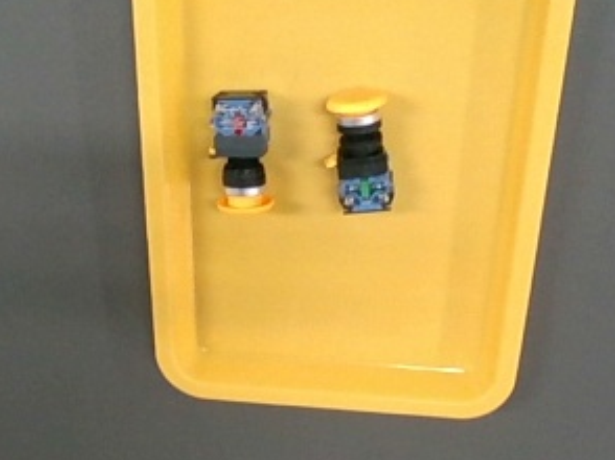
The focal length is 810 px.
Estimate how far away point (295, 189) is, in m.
0.567
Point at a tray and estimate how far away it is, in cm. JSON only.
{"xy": [344, 34], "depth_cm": 51.9}
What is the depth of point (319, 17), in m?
0.516
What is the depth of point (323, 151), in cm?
55.3
